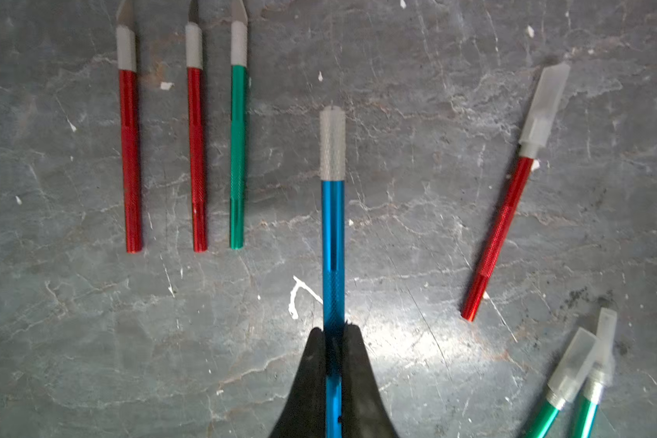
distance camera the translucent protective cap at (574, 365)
0.155 m from the camera.

